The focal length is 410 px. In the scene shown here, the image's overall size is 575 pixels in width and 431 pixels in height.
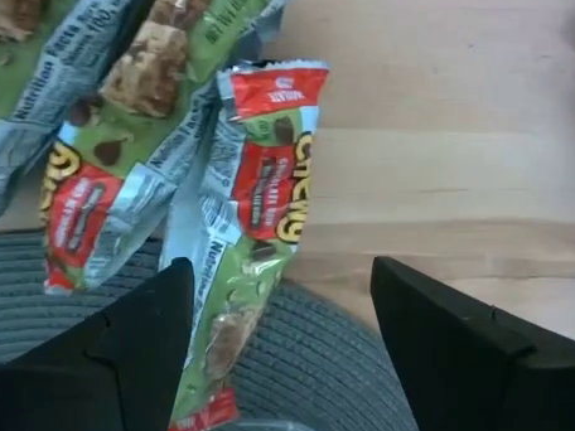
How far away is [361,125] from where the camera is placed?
130 mm

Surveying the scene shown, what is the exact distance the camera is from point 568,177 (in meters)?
0.137

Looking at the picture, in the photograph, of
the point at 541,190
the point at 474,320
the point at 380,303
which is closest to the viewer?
the point at 474,320

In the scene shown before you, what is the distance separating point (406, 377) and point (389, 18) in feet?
0.311

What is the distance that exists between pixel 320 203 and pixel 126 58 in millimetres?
74

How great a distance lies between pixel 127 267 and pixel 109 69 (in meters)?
0.073

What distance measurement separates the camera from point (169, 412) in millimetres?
83

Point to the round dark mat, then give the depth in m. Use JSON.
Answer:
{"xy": [344, 364], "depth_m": 0.165}

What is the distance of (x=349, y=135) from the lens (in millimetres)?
131

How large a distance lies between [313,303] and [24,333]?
117 mm

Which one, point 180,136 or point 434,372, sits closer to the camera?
point 434,372

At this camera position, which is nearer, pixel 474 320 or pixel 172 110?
pixel 474 320

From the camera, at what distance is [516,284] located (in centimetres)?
15.3

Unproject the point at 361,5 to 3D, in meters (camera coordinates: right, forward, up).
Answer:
(0.021, 0.116, 0.059)

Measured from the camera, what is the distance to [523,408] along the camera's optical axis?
0.200ft

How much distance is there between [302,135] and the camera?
11.1 cm

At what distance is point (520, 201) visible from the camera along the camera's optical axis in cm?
14.0

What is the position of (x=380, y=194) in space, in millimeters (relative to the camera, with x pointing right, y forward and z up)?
(30, 139, 7)
